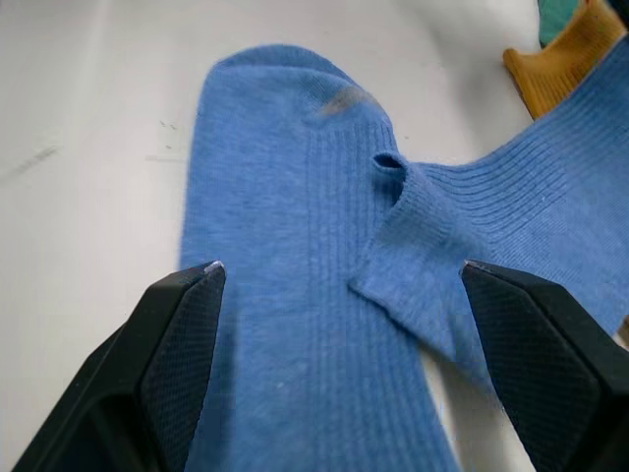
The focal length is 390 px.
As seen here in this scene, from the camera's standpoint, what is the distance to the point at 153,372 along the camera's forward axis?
6.1 centimetres

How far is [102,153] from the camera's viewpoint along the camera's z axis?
13.4 centimetres

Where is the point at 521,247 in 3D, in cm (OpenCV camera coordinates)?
(7.8, 0.5, 14.3)

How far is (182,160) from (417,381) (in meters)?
0.107

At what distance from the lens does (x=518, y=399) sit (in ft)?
0.253

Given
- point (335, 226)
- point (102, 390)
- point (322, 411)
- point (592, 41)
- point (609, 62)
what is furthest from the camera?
point (592, 41)

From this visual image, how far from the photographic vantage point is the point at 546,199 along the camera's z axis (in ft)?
0.511

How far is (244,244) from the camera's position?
0.400ft

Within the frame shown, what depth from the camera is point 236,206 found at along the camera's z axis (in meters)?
0.129

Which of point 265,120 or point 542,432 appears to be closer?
point 542,432

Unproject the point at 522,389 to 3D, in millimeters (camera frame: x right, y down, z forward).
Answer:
(42, 31, 76)

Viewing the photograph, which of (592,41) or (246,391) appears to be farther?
(592,41)

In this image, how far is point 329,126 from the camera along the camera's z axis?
15.0 cm

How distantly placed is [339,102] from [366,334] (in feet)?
0.309

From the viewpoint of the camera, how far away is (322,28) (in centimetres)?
19.0

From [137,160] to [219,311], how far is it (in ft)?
0.212

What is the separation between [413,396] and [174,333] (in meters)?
0.070

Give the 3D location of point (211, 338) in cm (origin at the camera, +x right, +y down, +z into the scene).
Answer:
(-2.6, 2.6, 9.6)

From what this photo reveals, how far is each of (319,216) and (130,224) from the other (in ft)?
0.202

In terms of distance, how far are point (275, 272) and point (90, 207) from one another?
0.064m

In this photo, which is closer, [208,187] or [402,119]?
[208,187]

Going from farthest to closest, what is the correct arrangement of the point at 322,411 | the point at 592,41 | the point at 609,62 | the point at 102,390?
the point at 592,41
the point at 609,62
the point at 322,411
the point at 102,390

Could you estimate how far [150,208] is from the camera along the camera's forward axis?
0.127 metres
